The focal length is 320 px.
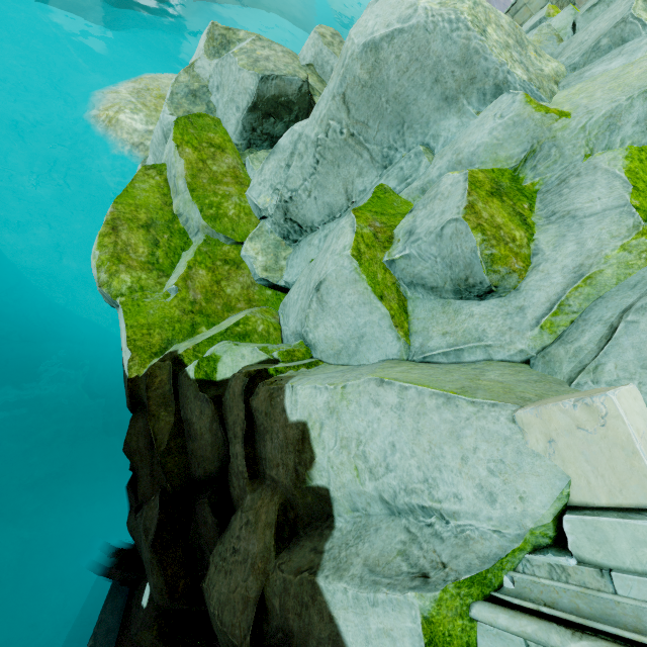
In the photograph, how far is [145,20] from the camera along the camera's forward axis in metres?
15.2

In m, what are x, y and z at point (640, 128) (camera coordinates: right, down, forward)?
(3.28, -2.01, 3.34)

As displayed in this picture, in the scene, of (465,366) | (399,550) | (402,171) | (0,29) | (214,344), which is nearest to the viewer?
(399,550)

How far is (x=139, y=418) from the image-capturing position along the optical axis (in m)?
5.77

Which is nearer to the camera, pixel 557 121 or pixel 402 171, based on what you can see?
pixel 557 121

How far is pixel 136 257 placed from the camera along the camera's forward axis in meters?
6.46

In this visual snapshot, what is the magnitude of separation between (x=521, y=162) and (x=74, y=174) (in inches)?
451

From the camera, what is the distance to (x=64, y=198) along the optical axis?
909 cm

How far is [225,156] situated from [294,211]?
2.44 metres

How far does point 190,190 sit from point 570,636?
805 cm

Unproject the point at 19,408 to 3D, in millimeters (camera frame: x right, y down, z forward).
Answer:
(-6533, 1837, 6957)

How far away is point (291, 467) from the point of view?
10.5 feet

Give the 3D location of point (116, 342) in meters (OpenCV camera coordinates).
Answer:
(-5.39, 0.49, 8.44)

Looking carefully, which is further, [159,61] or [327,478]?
[159,61]

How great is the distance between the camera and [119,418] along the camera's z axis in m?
7.86

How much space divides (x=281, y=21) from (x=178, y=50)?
9337mm

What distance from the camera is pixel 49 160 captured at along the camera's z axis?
30.4 ft

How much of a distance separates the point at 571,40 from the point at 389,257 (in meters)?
7.37

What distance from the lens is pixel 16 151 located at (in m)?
8.88

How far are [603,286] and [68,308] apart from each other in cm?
1031

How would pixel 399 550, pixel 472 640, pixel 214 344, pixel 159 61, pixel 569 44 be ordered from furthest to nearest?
1. pixel 159 61
2. pixel 569 44
3. pixel 214 344
4. pixel 399 550
5. pixel 472 640

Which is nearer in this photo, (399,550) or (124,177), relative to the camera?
(399,550)

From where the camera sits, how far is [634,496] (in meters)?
1.40
